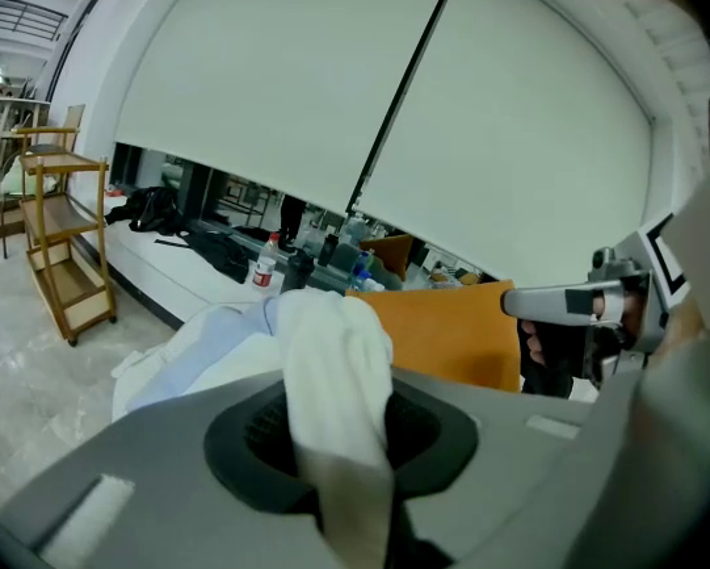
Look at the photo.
> What's the distance from my viewpoint to the surface at (403,241)?
(A) 141.0 centimeters (B) 208.3 centimeters
A
> Of the surface at (211,109) and the surface at (491,335), which has the smaller depth?
(A) the surface at (491,335) (B) the surface at (211,109)
A
> Depth of the surface at (353,252) from the viewer?
(A) 366.4 centimeters (B) 222.5 centimeters (C) 135.1 centimeters
C
> I'd like the distance from the camera to the surface at (459,117).
(A) 113.2 centimeters (B) 55.9 centimeters
B
> Is the distance from the camera to the surface at (297,121) greater than the distance to the surface at (391,266)?
(A) No (B) Yes
A
